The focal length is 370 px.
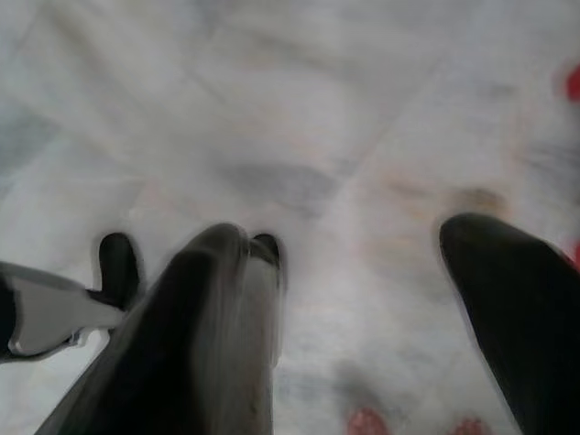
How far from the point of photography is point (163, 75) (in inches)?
24.28

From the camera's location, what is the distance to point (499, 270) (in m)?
0.073

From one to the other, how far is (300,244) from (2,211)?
0.523 m

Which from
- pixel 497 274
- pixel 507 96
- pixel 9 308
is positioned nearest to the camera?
pixel 497 274

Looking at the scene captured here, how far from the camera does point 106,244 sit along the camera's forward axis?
0.515 m

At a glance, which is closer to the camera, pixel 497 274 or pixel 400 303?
pixel 497 274

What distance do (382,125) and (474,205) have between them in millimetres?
198

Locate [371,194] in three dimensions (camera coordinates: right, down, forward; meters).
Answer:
(0.134, -0.037, 0.611)

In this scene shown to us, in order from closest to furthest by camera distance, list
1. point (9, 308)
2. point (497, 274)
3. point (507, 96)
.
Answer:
point (497, 274) < point (9, 308) < point (507, 96)

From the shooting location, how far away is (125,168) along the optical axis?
0.628 meters

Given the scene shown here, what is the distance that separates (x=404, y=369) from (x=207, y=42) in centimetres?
63.5

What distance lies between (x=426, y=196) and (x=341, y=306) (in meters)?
0.230

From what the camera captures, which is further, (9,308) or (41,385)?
(41,385)

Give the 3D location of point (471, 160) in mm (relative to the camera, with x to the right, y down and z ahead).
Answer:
(295, -92, 600)

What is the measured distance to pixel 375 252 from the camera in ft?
2.017

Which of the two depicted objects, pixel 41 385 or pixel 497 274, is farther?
pixel 41 385

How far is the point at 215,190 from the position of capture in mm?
622

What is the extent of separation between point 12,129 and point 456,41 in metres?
0.760

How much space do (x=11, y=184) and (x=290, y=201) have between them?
1.598 ft

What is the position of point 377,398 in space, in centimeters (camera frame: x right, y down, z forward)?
(14.8, 30.6, 62.6)

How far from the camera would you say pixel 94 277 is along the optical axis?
2.104ft

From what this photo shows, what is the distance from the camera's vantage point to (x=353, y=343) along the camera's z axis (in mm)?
623

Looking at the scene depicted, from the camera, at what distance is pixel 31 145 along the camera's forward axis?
63.6 centimetres
